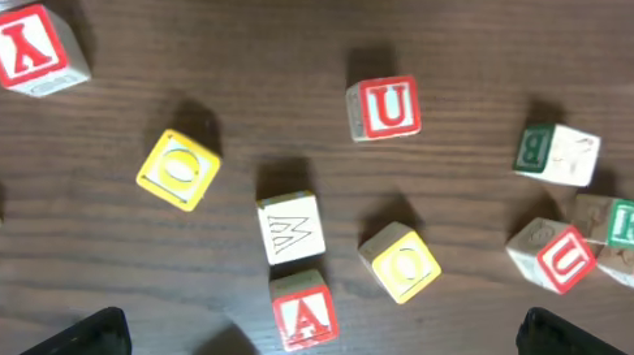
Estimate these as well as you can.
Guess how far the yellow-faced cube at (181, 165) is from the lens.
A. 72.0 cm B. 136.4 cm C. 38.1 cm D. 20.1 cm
D
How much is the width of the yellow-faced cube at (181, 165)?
3.1 cm
